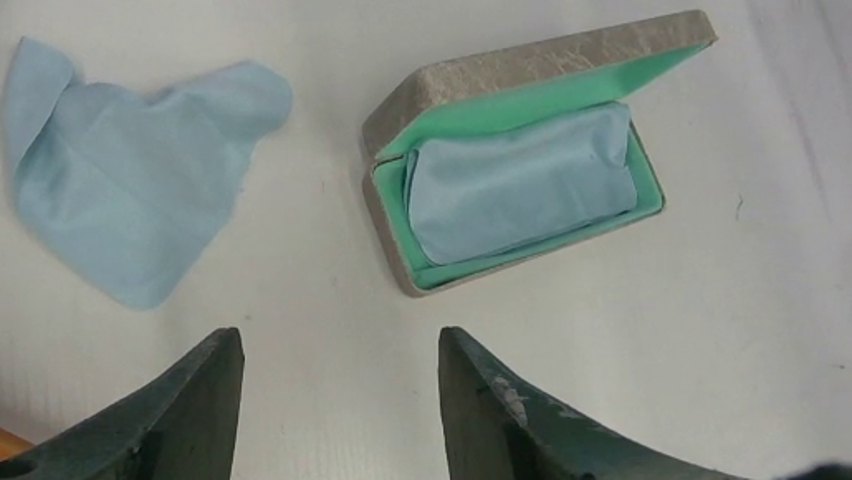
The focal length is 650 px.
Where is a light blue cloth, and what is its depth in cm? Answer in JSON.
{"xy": [126, 181], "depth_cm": 26.8}
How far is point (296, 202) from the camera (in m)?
0.298
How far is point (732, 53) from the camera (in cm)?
41.3
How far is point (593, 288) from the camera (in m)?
0.338
